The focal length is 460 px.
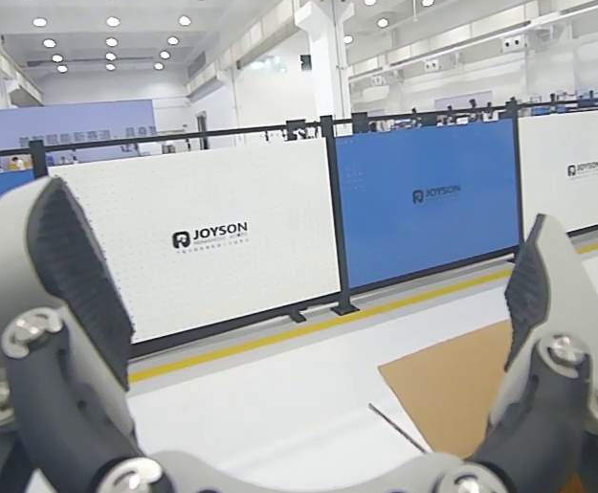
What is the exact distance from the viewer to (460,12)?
25.587ft

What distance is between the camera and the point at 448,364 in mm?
508

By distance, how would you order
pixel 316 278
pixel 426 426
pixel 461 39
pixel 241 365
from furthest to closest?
pixel 461 39, pixel 316 278, pixel 241 365, pixel 426 426

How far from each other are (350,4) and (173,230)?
22.850 feet

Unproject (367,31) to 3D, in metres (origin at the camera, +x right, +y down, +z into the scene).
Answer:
(1.299, -4.043, 8.182)

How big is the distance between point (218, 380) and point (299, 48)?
7242 millimetres

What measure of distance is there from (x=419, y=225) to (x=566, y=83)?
6279 millimetres

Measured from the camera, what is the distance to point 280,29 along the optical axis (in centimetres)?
775.0

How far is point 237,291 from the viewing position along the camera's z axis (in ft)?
8.36

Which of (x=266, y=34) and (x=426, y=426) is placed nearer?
(x=426, y=426)

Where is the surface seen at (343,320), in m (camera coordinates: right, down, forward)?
(0.257, 0.412, 2.654)

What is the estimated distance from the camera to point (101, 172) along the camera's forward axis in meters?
2.17

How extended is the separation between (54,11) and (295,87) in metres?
4.24

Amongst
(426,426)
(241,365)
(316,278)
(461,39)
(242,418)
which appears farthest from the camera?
(461,39)

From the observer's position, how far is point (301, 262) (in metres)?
2.66

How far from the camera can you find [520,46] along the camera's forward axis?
7459 millimetres

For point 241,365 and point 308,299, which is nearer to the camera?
point 241,365

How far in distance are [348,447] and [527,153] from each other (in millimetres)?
2411

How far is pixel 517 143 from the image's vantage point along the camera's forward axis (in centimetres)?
304.0

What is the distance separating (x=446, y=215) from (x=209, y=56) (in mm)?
6469

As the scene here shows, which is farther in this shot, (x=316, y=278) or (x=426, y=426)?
(x=316, y=278)

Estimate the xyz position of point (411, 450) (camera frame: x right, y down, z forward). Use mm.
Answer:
(375, 675, 1589)

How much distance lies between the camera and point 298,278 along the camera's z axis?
2667 millimetres
